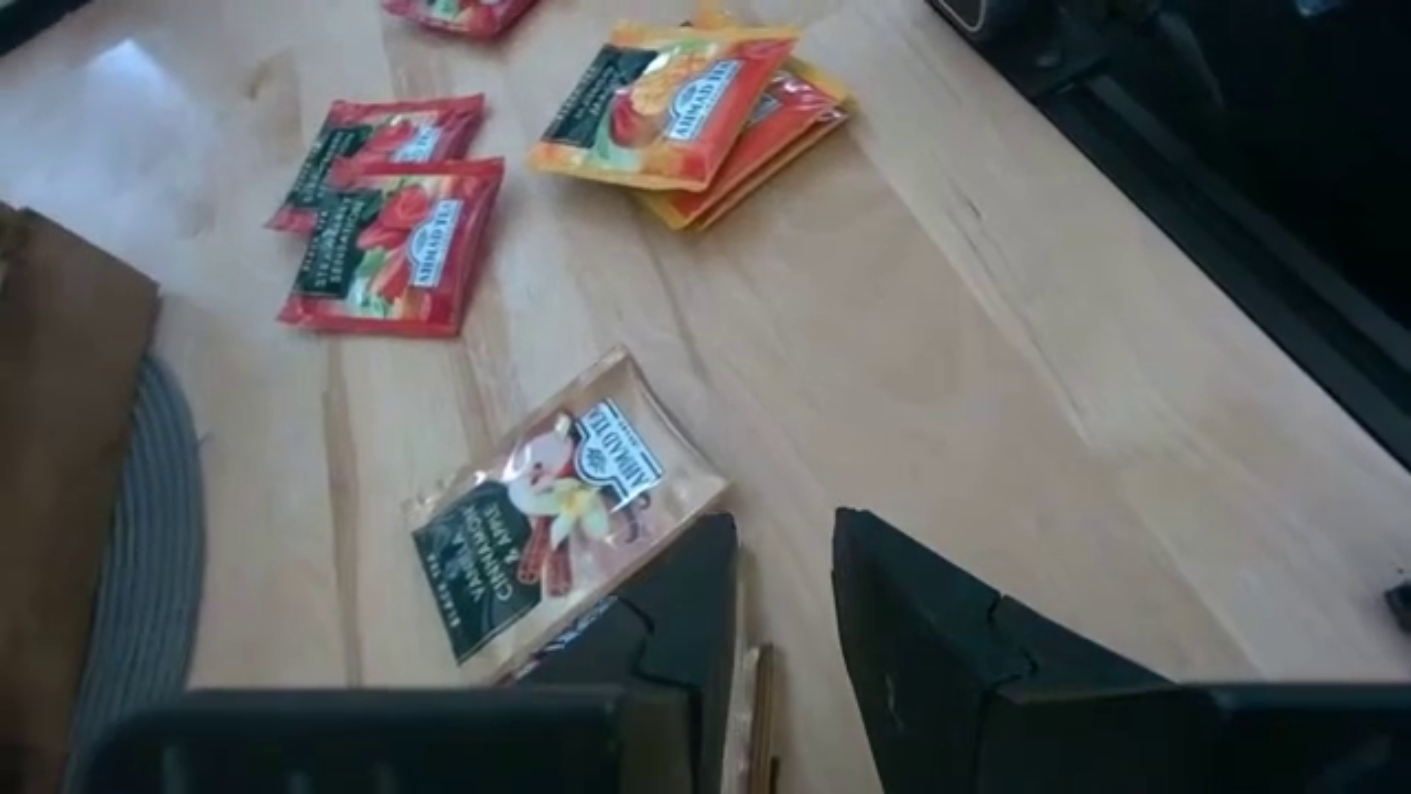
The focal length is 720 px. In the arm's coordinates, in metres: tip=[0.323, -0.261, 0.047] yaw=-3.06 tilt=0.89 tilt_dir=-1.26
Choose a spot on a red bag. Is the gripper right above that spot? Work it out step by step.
Red bag: at (389, 267)
Where the gripper would land: (825, 609)
Gap right in the image: about -0.138 m
Gap up in the image: about 0.121 m
Image right, in the arm's axes = (cos(yaw), sin(yaw)) = (cos(-3.06), sin(-3.06)) = (-0.997, -0.082)
Image up, in the arm's axes = (-sin(yaw), cos(yaw)) = (0.082, -0.997)
Move = gap right * image right + gap up * image up = -0.138 * (-0.997, -0.082) + 0.121 * (0.082, -0.997) = (0.148, -0.109) m
Target = tip + move = (0.323, -0.261) + (0.148, -0.109) = (0.471, -0.370) m
Distance to move = sqrt(0.148^2 + (-0.109)^2) = 0.184 m
Lined up (within 0.02 m)? 0.184 >= 0.02, so no
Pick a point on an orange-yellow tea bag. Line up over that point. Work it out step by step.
Orange-yellow tea bag: at (658, 109)
Where the gripper would land: (825, 609)
Gap right in the image: about -0.037 m
Gap up in the image: about 0.149 m
Image right, in the arm's axes = (cos(yaw), sin(yaw)) = (cos(-3.06), sin(-3.06)) = (-0.997, -0.082)
Image up, in the arm's axes = (-sin(yaw), cos(yaw)) = (0.082, -0.997)
Move = gap right * image right + gap up * image up = -0.037 * (-0.997, -0.082) + 0.149 * (0.082, -0.997) = (0.049, -0.146) m
Target = tip + move = (0.323, -0.261) + (0.049, -0.146) = (0.372, -0.407) m
Distance to move = sqrt(0.049^2 + (-0.146)^2) = 0.154 m
Lined up already (within 0.02 m)? 0.154 >= 0.02, so no
